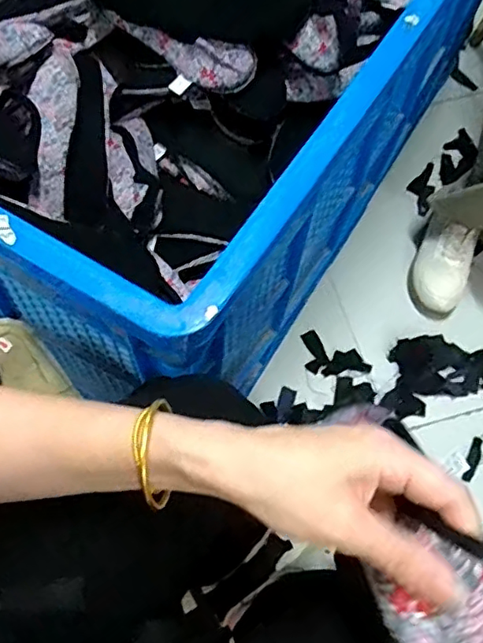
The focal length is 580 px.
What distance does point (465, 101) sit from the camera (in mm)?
1234

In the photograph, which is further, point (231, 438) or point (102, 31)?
point (102, 31)

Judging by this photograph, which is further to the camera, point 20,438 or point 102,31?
point 102,31

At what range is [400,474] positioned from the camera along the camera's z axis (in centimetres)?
26.9

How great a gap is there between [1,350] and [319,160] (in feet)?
0.996

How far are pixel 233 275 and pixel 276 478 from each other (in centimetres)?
17.1

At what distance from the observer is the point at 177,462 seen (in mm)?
284

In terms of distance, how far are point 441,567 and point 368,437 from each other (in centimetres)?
6.6

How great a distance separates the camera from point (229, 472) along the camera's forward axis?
275 mm

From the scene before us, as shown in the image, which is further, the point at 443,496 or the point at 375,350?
the point at 375,350

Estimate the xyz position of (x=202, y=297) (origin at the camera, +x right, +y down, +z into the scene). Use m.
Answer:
(-0.026, -0.015, 0.389)

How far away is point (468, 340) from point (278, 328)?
38.0 cm

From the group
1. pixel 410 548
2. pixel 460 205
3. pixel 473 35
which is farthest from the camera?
pixel 473 35

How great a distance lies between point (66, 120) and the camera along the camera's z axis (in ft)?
2.435

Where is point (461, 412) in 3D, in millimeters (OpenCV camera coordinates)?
(352, 147, 940)

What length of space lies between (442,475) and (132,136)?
69.3 cm

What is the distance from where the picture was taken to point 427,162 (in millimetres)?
1164

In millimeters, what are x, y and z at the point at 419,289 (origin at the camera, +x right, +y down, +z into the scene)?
(301, -53, 1005)

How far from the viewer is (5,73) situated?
770 millimetres

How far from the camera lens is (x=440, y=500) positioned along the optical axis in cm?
26.9

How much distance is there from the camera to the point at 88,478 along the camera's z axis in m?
0.311

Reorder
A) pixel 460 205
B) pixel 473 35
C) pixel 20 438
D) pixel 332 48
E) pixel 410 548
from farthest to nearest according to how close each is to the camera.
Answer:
1. pixel 473 35
2. pixel 460 205
3. pixel 332 48
4. pixel 20 438
5. pixel 410 548

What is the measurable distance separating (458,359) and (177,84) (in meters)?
0.611
